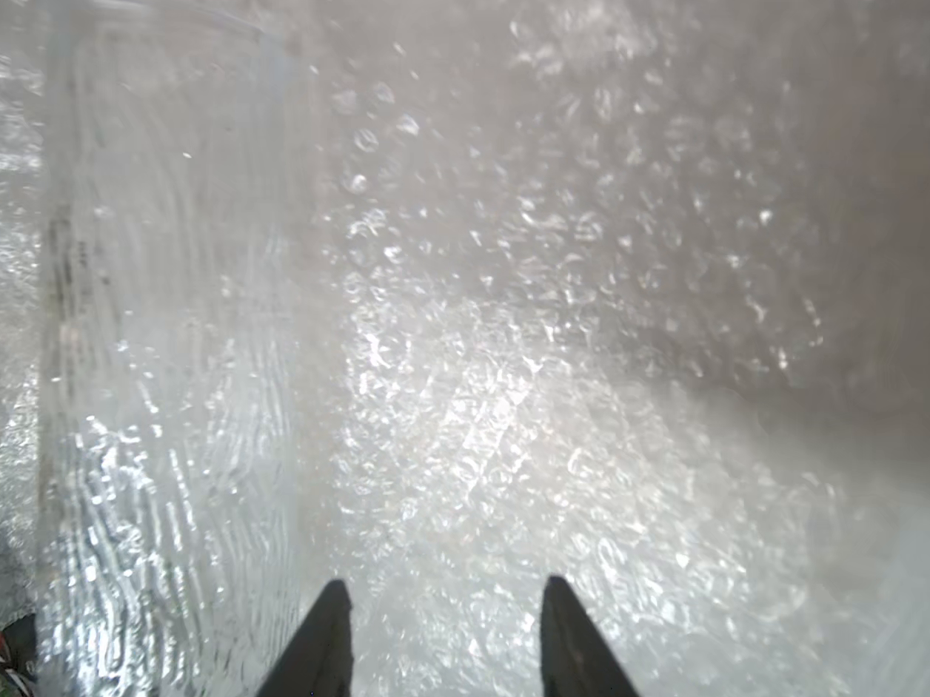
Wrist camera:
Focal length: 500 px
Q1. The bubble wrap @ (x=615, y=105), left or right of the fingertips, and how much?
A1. right 4.6 centimeters

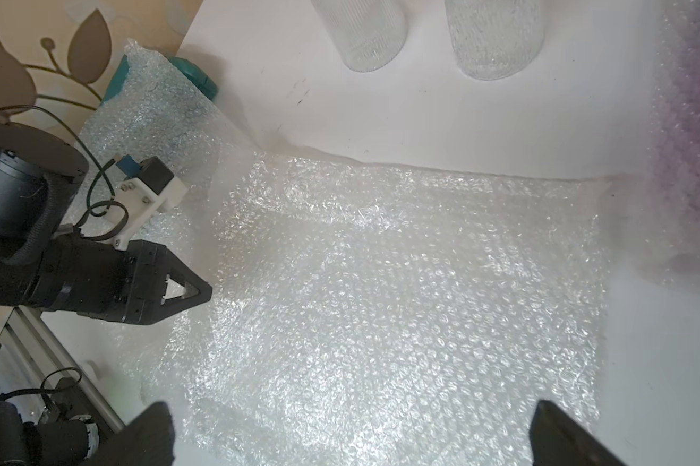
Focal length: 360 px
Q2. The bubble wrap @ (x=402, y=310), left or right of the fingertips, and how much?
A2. right 5.3 centimeters

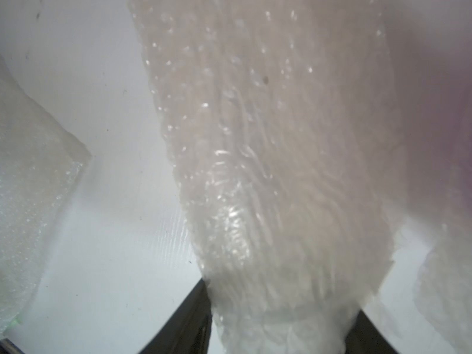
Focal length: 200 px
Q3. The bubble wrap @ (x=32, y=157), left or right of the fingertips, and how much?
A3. left 25.1 centimeters

